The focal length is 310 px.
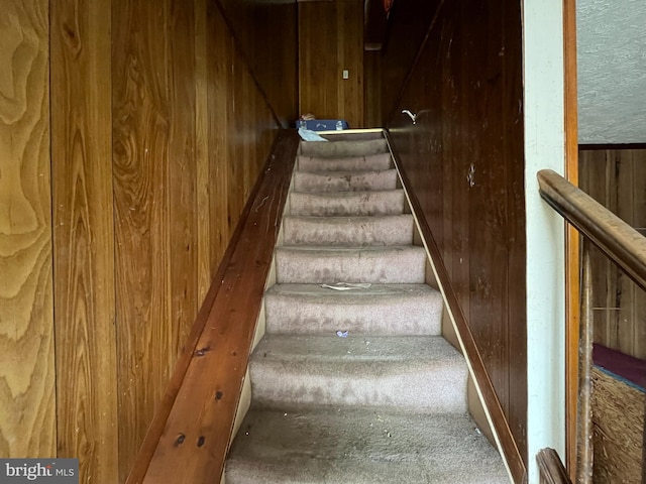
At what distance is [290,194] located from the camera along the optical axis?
2.00 metres

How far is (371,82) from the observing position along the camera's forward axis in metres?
4.14

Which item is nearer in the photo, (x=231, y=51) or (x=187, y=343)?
(x=187, y=343)

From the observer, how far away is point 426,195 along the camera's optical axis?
159 cm

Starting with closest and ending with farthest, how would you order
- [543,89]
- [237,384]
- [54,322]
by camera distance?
[54,322]
[543,89]
[237,384]

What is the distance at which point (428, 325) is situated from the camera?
4.31 ft

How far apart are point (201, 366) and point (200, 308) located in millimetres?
207

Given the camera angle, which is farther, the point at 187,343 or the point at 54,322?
the point at 187,343

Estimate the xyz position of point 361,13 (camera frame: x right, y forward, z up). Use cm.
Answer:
(54, 423, 315)

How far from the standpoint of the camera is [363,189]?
219 cm

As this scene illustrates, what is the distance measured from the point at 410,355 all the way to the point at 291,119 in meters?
3.13

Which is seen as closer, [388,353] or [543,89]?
[543,89]

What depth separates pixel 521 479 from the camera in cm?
79

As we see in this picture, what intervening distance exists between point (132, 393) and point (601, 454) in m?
1.87

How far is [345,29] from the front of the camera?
4250 mm

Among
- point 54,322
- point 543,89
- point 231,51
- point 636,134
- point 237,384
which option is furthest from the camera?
point 636,134

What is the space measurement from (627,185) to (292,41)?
12.0 feet

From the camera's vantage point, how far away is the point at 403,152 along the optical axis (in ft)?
6.92

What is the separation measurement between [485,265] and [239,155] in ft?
3.94

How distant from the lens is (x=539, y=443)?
0.77 m

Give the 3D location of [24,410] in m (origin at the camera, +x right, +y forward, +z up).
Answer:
(-0.48, 0.50, -0.27)

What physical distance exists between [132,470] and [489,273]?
110 centimetres

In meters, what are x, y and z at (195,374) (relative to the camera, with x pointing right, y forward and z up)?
(-0.41, 0.99, -0.43)
